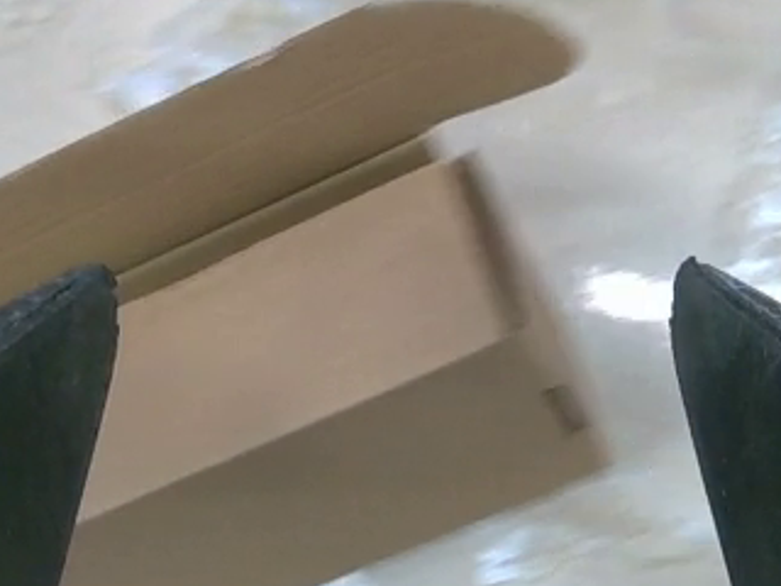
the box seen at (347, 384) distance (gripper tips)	6.8 cm.
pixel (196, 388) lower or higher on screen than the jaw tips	Lower.
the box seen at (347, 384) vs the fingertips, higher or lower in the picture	Lower.
